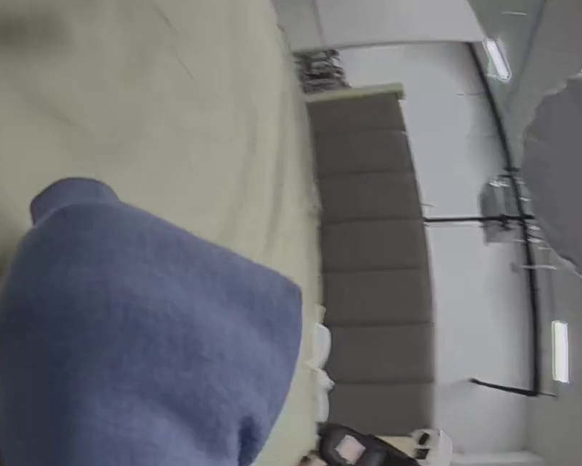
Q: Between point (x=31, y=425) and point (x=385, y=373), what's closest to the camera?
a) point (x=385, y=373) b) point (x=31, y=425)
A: b)
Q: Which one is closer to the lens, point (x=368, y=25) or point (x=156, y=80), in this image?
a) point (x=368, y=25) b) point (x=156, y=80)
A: b)
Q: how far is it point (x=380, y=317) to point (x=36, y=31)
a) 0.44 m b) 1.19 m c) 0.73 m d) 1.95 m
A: b)
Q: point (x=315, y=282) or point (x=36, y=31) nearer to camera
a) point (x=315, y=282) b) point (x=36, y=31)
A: b)
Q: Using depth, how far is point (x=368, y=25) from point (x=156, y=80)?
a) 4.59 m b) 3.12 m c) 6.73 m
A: b)
